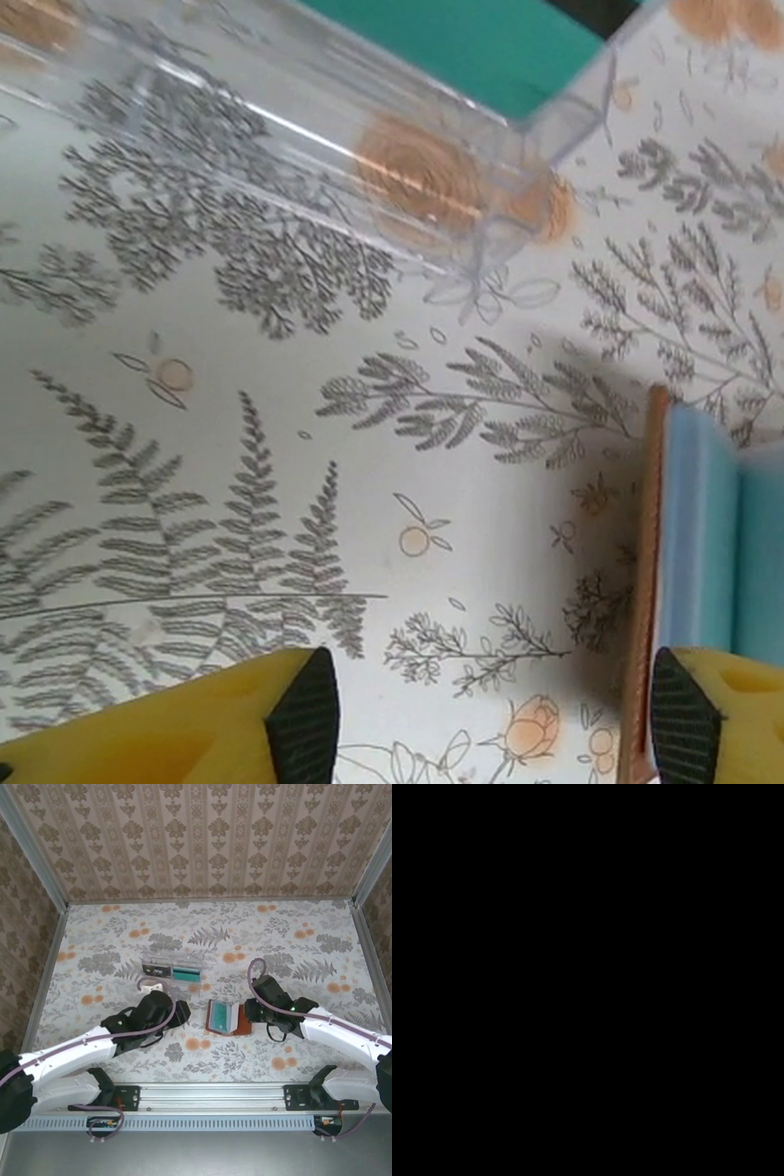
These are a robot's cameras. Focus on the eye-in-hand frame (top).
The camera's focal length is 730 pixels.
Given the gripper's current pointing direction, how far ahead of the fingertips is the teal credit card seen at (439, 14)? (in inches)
4.8
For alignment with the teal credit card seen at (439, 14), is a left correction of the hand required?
yep
